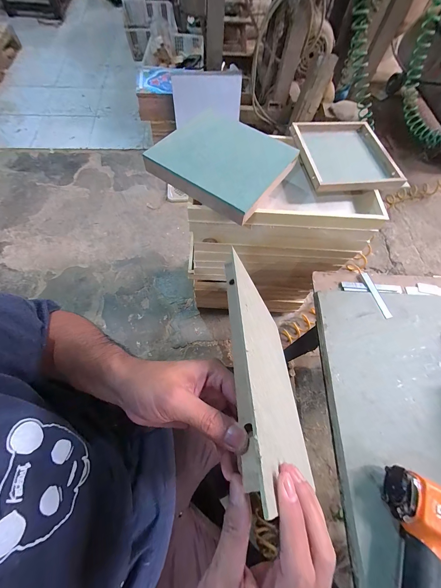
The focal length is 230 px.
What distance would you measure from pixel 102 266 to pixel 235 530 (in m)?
1.024

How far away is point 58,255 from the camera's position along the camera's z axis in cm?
101.3

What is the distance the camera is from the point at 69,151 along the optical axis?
125.5 centimetres

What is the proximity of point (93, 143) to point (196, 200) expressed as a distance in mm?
1229

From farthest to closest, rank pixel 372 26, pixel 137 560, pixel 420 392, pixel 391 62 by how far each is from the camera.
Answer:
pixel 391 62, pixel 372 26, pixel 420 392, pixel 137 560

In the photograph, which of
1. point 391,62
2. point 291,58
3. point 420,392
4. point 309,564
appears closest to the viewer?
point 309,564

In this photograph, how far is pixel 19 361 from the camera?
24.4 cm

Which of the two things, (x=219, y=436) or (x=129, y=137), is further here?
(x=129, y=137)

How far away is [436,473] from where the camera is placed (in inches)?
13.85

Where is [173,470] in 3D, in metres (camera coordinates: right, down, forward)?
(-0.074, 0.281, 0.369)

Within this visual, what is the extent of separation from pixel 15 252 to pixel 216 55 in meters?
1.248

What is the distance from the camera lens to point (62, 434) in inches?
9.53

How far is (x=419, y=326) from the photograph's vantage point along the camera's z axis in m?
0.453

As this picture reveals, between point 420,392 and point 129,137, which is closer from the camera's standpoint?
point 420,392

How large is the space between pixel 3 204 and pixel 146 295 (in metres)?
0.861

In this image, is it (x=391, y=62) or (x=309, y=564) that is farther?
(x=391, y=62)

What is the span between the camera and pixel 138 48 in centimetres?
167.3

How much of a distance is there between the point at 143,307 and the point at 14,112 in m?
1.504

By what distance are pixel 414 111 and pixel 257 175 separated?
1.293m

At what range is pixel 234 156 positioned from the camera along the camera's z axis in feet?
1.409

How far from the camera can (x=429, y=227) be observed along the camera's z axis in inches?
47.15

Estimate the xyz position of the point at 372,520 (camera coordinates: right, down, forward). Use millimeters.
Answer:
(216, 320, 329)

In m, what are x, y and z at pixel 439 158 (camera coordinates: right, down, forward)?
(1.310, -0.811, 1.386)
